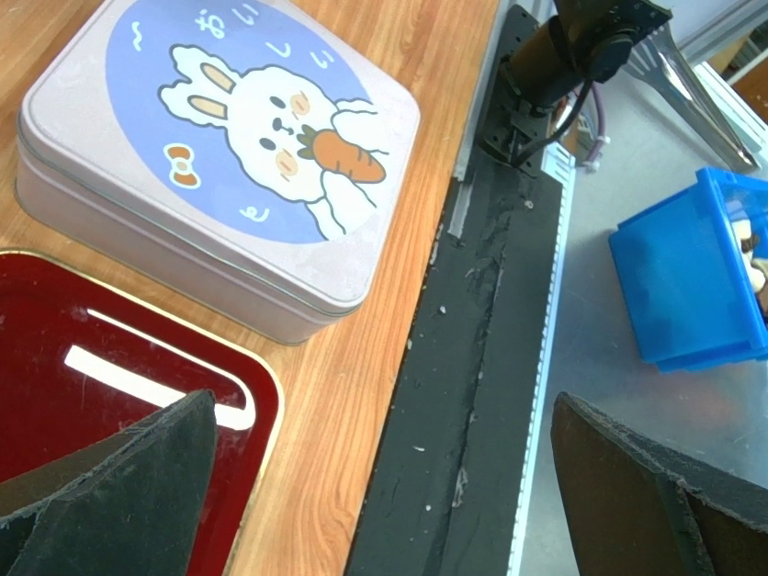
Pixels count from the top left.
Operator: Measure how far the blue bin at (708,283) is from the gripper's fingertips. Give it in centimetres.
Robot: approximately 43.7 cm
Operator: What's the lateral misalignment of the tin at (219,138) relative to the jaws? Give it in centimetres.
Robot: 8.6 cm to the left
